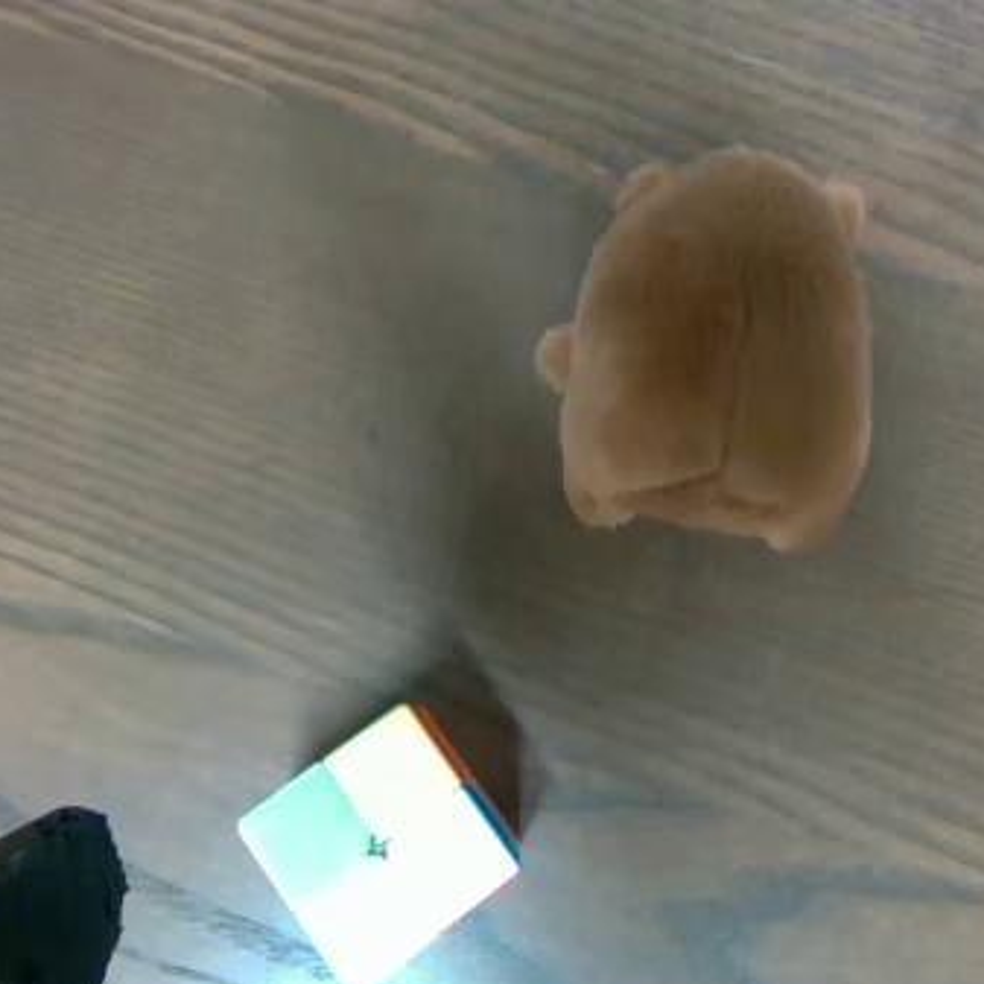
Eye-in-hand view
Operator: To pass between the plush and the small multicoloured cube at (381, 842) without going around either, which side of the small multicoloured cube at (381, 842) should the fingers skim past, right or left?
Robot: right
Operator: When handing tools across in bottom-to-top image order, which of the plush or the small multicoloured cube at (381, 842) passes over first?
Robot: the small multicoloured cube
Operator: A curtain is raised over the photo from its bottom edge. Which of the small multicoloured cube at (381, 842) or the plush gets covered first?
Robot: the small multicoloured cube
Operator: Suppose a toy car drives from the plush straight to the photo's right side. Does it have to cross the middle of the photo?
Robot: no
Operator: Quick one, camera's view: which side of the small multicoloured cube at (381, 842) is farther from the gripper, left or right?
Robot: left
